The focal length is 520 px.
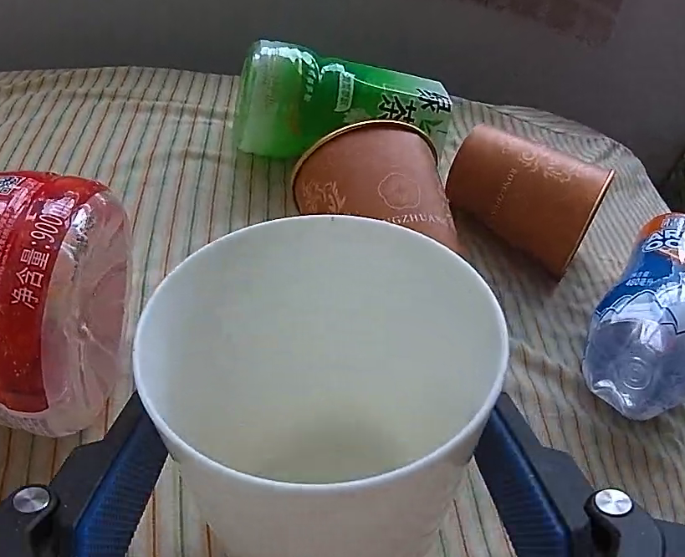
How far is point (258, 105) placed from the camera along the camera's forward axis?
0.797 ft

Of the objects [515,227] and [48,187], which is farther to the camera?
[515,227]

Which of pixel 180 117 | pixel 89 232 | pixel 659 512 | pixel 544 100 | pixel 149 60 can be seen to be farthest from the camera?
pixel 544 100

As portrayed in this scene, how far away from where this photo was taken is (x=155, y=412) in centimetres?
9.1

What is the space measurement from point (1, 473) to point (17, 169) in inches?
6.61

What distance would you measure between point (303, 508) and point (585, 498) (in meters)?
0.049

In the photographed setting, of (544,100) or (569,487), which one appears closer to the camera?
(569,487)

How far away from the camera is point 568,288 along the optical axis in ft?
0.911

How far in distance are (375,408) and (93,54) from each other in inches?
15.82

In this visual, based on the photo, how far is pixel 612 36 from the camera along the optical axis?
475 millimetres

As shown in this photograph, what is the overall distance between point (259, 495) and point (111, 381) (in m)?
0.106

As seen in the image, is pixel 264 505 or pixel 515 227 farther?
pixel 515 227

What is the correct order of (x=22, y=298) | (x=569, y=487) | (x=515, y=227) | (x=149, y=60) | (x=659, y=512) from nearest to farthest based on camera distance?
(x=569, y=487), (x=22, y=298), (x=659, y=512), (x=515, y=227), (x=149, y=60)

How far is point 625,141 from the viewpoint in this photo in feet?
2.001

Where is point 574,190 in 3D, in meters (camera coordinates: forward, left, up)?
(0.238, -0.117, 0.044)

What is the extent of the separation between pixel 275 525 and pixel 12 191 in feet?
0.362

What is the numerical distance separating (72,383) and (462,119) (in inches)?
12.81

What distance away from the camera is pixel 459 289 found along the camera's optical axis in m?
0.116

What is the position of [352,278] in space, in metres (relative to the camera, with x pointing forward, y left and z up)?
(0.134, -0.003, 0.000)

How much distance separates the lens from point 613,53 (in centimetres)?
49.3

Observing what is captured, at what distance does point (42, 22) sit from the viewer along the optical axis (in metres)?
0.348

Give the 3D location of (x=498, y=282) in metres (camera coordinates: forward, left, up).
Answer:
(0.266, -0.083, -0.002)

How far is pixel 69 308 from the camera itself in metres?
0.119
